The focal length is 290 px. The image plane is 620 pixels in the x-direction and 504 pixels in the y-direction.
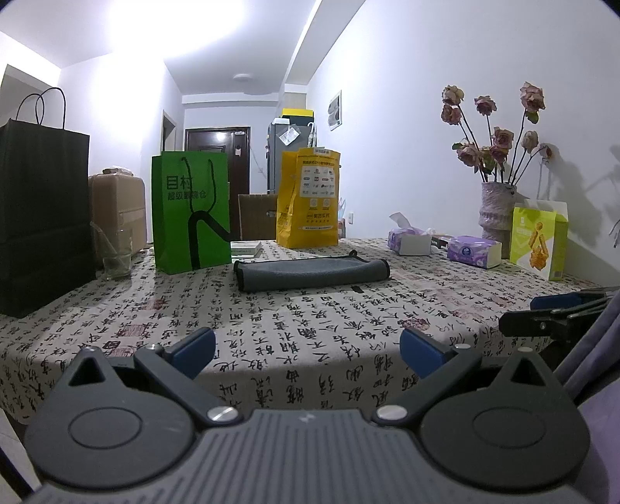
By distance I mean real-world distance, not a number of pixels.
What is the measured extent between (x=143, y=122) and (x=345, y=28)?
2315mm

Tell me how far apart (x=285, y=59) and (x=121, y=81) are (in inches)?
81.89

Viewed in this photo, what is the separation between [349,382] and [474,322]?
20.7cm

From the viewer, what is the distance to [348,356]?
0.29 m

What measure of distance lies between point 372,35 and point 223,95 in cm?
349.9

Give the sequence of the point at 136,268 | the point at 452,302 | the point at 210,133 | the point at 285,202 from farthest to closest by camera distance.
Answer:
1. the point at 210,133
2. the point at 285,202
3. the point at 136,268
4. the point at 452,302

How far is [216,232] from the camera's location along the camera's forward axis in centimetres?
65.8

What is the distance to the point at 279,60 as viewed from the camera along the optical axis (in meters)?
3.16

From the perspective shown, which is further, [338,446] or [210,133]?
[210,133]

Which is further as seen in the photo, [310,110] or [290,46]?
[310,110]

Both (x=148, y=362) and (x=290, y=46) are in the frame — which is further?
(x=290, y=46)

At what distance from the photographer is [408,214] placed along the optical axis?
5.032 feet

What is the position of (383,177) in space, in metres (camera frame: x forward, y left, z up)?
(1.784, -0.488, 0.529)

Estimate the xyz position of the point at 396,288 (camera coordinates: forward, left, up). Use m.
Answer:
(0.521, -0.164, -0.055)

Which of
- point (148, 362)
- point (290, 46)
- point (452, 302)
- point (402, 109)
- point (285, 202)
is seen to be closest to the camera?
point (148, 362)

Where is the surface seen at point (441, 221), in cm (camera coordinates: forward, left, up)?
(125.0, -62.5, 17.5)

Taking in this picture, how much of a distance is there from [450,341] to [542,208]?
0.67 meters

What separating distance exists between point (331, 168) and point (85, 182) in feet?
2.25

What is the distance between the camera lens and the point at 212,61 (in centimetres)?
300.6

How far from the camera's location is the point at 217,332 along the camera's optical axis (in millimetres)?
339

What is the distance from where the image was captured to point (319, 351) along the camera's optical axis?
0.988 ft

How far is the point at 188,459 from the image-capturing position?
4.2 centimetres

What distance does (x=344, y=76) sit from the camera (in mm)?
2255
